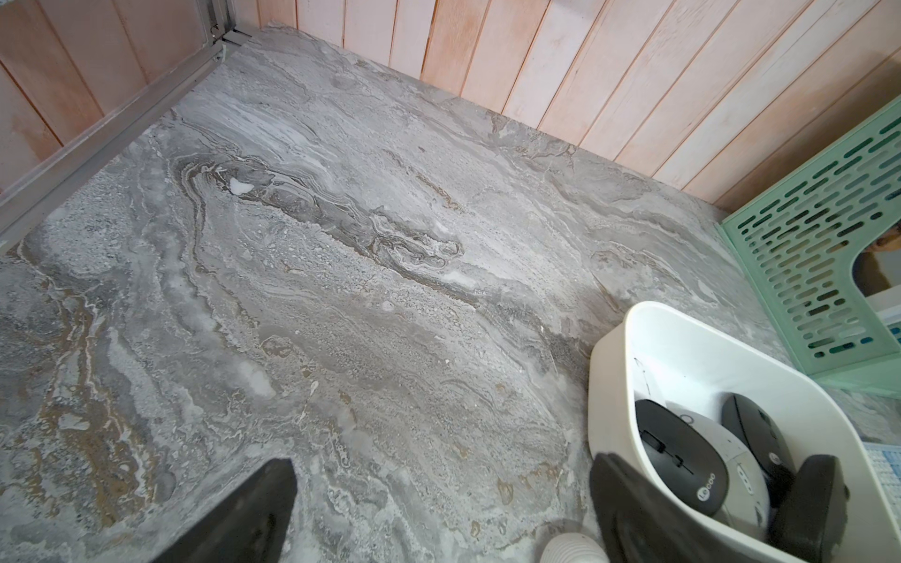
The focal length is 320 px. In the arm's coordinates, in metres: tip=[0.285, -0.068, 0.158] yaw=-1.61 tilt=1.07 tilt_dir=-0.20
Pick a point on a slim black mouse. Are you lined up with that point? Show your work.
Slim black mouse: at (749, 423)
Going straight down, the gripper lands at: (381, 489)
Error right in the image ≈ 0.337 m
Error up in the image ≈ 0.052 m
Image right, in the arm's axes = (cos(yaw), sin(yaw)) = (cos(-1.61), sin(-1.61)) = (-0.039, -0.999)
Image up, in the arm's axes = (-sin(yaw), cos(yaw)) = (0.999, -0.039)
Move = error right * image right + error up * image up = 0.337 * (-0.039, -0.999) + 0.052 * (0.999, -0.039) = (0.039, -0.339) m
Goal = tip + move = (0.285, -0.068) + (0.039, -0.339) = (0.324, -0.407) m
Length of the move = sqrt(0.039^2 + (-0.339)^2) = 0.341 m
Lined up (within 0.02 m)? 0.341 >= 0.02, so no
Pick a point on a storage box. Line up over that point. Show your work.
Storage box: at (702, 366)
Going straight down, the gripper lands at: (381, 489)
Error right in the image ≈ 0.302 m
Error up in the image ≈ 0.100 m
Image right, in the arm's axes = (cos(yaw), sin(yaw)) = (cos(-1.61), sin(-1.61)) = (-0.039, -0.999)
Image up, in the arm's axes = (-sin(yaw), cos(yaw)) = (0.999, -0.039)
Move = error right * image right + error up * image up = 0.302 * (-0.039, -0.999) + 0.100 * (0.999, -0.039) = (0.088, -0.306) m
Goal = tip + move = (0.285, -0.068) + (0.088, -0.306) = (0.373, -0.374) m
Length of the move = sqrt(0.088^2 + (-0.306)^2) = 0.318 m
Lined up before moving (within 0.02 m)? 0.318 >= 0.02, so no
